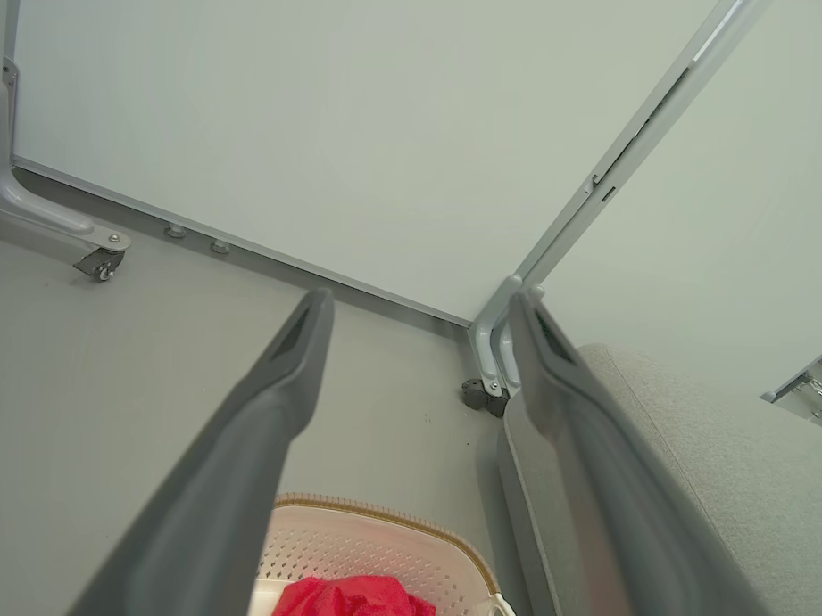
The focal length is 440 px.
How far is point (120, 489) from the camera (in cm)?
50.6
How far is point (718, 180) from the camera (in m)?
0.877
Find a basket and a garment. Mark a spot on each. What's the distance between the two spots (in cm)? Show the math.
Basket: at (334, 538), depth ≈ 48.0 cm
Garment: at (361, 595), depth ≈ 45.4 cm
Offset across the image ≈ 5.6 cm
Depth offset = 48.0 − 45.4 = 2.6 cm
Total distance = √(offset across the image² + depth offset²) = √(5.6² + 2.6²) = 6.2 cm
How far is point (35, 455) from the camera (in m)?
0.490
